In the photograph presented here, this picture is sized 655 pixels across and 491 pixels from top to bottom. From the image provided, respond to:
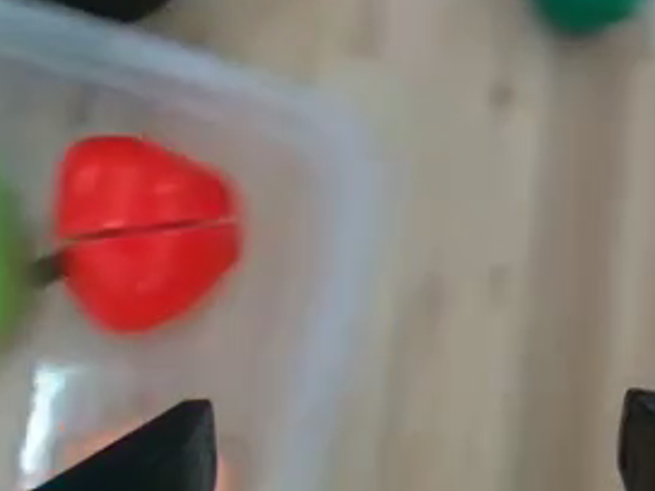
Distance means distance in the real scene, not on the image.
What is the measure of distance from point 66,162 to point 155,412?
0.089 meters

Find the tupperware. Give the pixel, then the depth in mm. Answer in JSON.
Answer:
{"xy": [314, 179], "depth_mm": 291}

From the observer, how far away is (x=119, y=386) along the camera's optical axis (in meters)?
0.260

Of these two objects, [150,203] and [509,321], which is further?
[509,321]

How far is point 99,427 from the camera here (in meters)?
0.256

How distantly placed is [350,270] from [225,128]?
6.9 centimetres

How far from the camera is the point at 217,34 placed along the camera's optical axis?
0.973ft

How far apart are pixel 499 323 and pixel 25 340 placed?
6.61 inches

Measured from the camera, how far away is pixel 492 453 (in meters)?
0.279

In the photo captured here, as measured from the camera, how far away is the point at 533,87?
12.51 inches

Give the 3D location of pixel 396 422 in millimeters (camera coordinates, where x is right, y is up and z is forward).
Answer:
(25, -63, 275)

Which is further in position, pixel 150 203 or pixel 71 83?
pixel 71 83

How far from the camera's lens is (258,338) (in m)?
0.273

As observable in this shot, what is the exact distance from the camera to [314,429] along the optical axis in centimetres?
26.9

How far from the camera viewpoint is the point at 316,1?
1.011 ft

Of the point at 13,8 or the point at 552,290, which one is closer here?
the point at 13,8

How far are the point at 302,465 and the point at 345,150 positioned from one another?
0.112 m

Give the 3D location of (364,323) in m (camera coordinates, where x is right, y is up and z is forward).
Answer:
(0.014, -0.029, 0.282)
